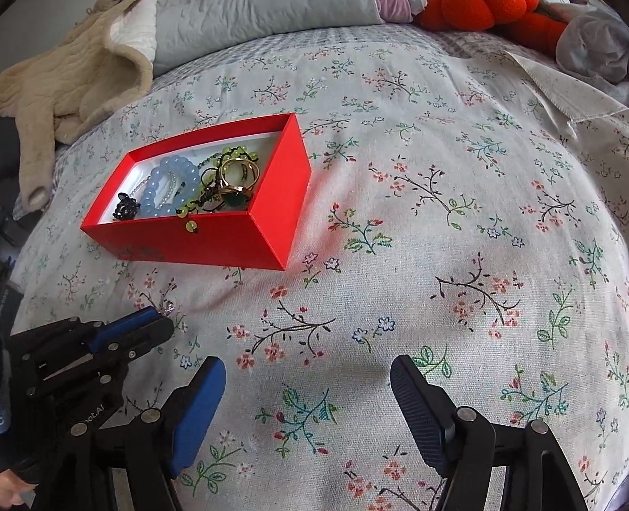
The camera sees pixel (220, 501) at a depth of 9 centimetres.
In this image, pixel (300, 60) is behind pixel (97, 230) by roughly 15 centimetres.
The range from the camera to pixel (308, 428) is 12 centimetres.
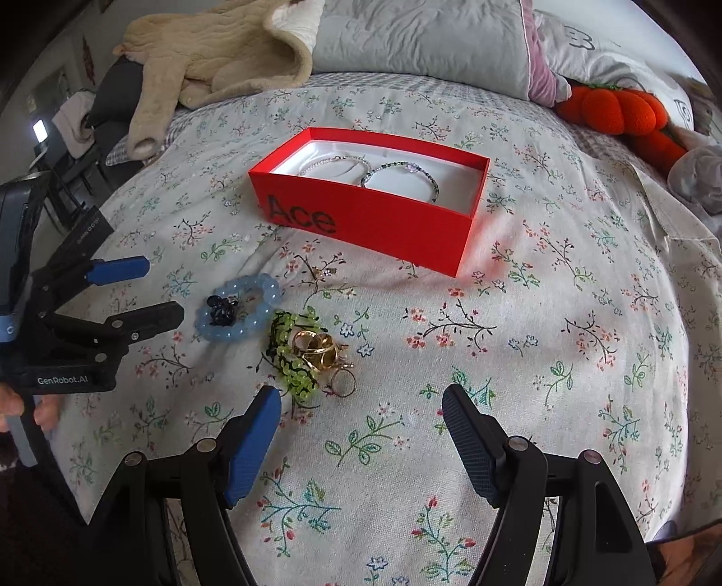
The camera sees pixel (226, 369) at a depth of 16 centimetres.
In this image, pixel (245, 395) is behind pixel (300, 473) by roughly 3 centimetres.
The range from the camera to pixel (531, 405) is 14 centimetres.
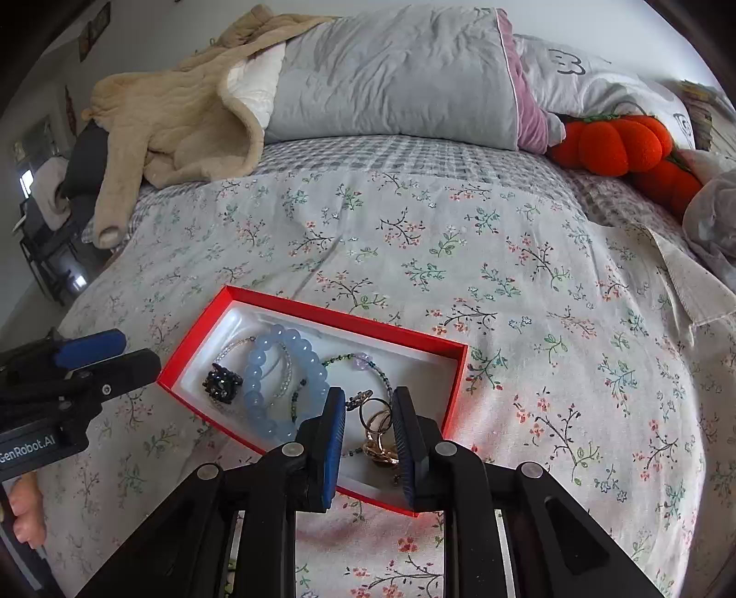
The camera sees the dark charm near (222, 383) at a depth of 15 centimetres.
In this image, pixel (348, 440) is behind pixel (453, 459) by roughly 7 centimetres.
The range from the camera to pixel (174, 145) is 60 centimetres.
